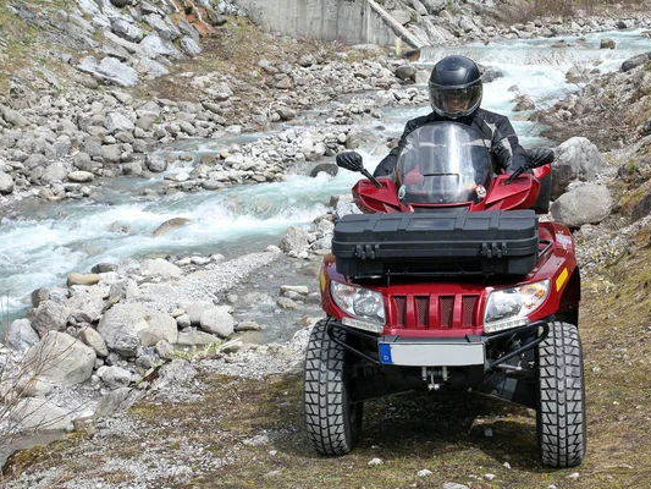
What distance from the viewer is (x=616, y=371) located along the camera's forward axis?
651cm

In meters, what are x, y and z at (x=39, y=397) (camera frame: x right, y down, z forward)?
(-2.93, 1.57, 9.47)

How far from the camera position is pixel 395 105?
86.1 feet

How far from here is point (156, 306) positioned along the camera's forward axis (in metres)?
12.2

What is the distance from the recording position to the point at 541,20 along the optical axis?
4079 cm

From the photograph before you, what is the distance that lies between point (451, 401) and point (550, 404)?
1535 mm

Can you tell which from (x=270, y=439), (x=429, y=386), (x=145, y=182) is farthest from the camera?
(x=145, y=182)

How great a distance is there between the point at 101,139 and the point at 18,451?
1541 centimetres

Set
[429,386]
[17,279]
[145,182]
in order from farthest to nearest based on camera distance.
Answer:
[145,182]
[17,279]
[429,386]

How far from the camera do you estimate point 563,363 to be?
4865 millimetres

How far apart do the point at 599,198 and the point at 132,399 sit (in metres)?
6.50

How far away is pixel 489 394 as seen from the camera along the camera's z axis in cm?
510

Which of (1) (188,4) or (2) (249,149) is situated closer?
(2) (249,149)

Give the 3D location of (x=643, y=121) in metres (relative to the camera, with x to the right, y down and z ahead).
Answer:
(5.55, -2.15, 16.21)

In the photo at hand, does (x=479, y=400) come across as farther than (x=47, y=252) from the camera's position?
No

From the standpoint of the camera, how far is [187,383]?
7.65 meters

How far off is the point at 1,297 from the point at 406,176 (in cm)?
782

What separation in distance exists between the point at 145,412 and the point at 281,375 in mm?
1279

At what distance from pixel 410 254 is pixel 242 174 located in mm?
15034

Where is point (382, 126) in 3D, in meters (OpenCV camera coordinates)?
(1.46, -2.99, 23.54)

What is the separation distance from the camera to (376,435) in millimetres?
5830

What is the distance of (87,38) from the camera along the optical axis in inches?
1039

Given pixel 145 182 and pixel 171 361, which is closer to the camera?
pixel 171 361
